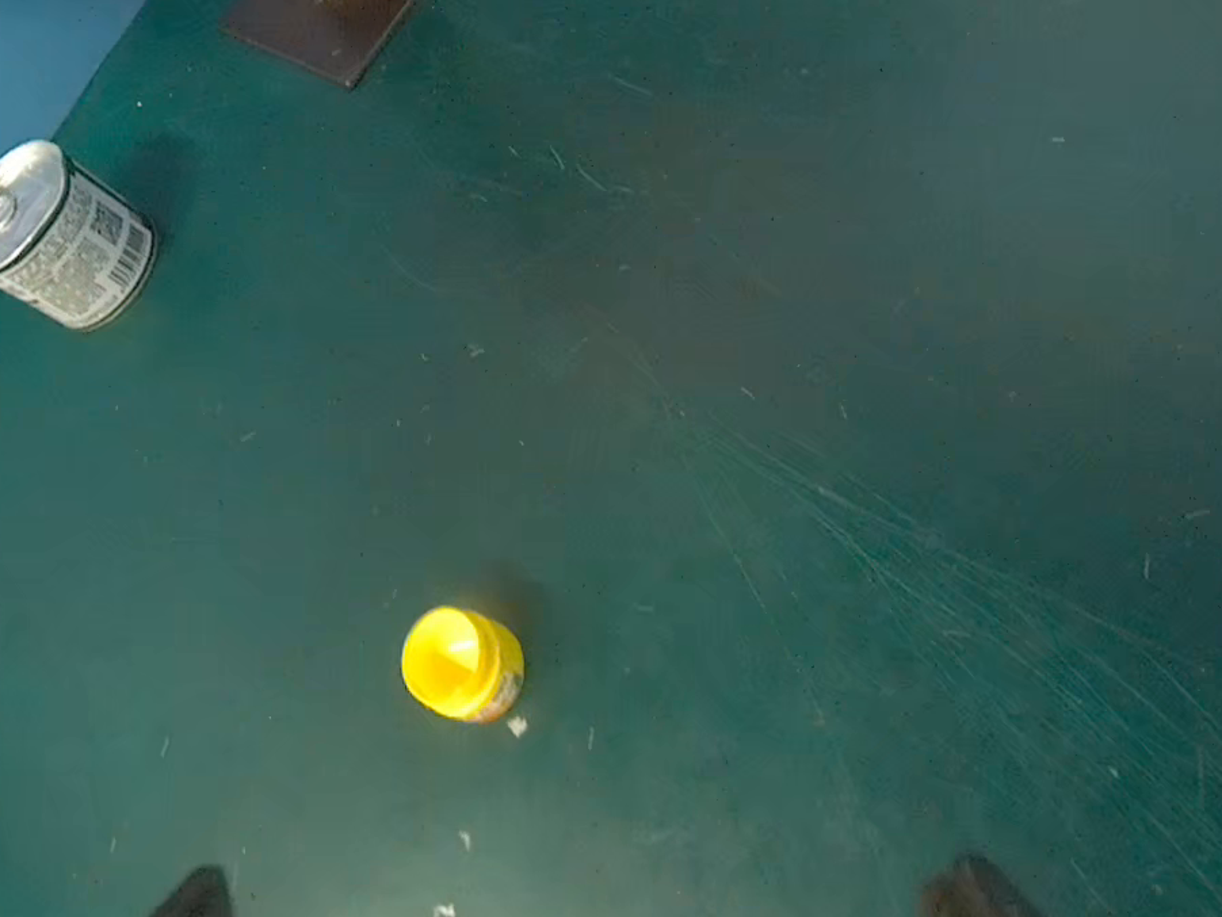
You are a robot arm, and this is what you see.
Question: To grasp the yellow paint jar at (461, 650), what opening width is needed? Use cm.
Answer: Close to 4 cm.

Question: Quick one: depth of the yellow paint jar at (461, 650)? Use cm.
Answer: I'd say 31 cm.

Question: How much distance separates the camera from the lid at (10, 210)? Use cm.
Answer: Roughly 48 cm from the viewpoint.

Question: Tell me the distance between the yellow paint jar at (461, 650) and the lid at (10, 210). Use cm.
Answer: My estimate is 35 cm.

